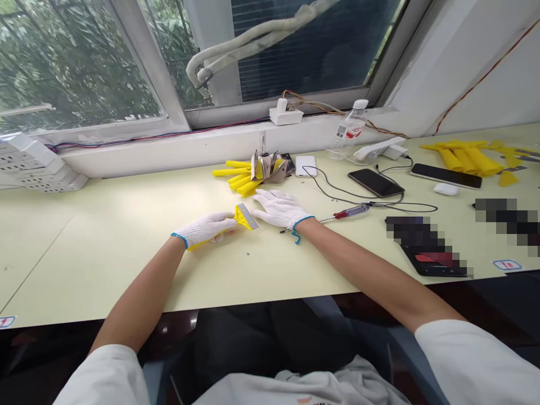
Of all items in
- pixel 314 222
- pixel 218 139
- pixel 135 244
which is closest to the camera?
pixel 314 222

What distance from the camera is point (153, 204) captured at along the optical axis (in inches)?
24.10

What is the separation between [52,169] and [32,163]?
1.93 inches

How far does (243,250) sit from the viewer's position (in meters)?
0.413

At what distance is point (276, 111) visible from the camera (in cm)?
61.1

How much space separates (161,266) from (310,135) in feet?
2.311

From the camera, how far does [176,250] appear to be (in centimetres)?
32.3

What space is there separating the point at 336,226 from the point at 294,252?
0.139 meters

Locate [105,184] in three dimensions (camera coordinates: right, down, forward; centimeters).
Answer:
(-64.9, -9.4, 60.4)

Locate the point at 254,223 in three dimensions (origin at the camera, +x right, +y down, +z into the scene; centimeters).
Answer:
(-4.0, 6.8, 42.9)

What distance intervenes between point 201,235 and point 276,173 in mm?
355

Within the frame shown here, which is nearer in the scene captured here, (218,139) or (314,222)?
(314,222)

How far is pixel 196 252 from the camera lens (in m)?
0.400

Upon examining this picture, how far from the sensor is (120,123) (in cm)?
53.0

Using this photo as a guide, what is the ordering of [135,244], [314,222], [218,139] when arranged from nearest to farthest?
1. [314,222]
2. [135,244]
3. [218,139]

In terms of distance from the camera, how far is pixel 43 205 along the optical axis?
523 millimetres

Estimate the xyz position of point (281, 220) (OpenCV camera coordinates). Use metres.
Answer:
(0.024, 0.057, 0.439)

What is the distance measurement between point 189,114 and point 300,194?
1.740 feet

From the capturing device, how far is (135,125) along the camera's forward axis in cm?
55.2

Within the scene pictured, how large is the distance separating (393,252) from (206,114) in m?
0.757

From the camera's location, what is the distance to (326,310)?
1.863 ft
